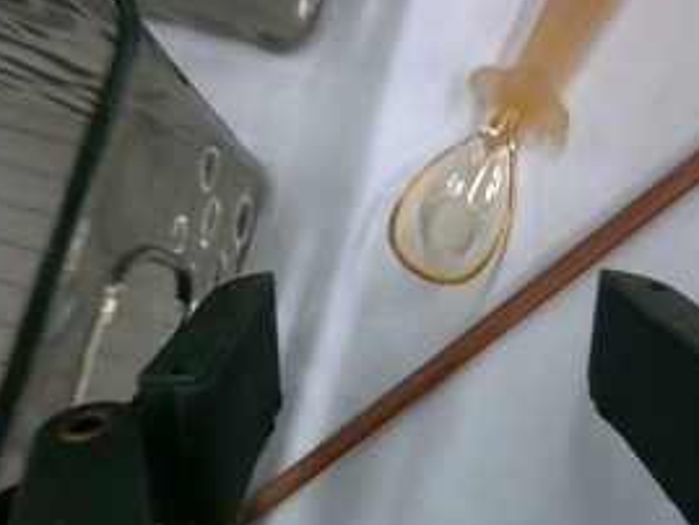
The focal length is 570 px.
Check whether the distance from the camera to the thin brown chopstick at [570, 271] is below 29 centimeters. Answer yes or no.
Yes.
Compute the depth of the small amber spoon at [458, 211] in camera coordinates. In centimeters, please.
14.8 centimeters.
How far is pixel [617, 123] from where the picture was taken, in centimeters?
14.5 centimeters.
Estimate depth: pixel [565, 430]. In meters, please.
0.137 meters.
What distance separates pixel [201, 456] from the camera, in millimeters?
69 millimeters.
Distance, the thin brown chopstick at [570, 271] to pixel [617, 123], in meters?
0.042 meters.
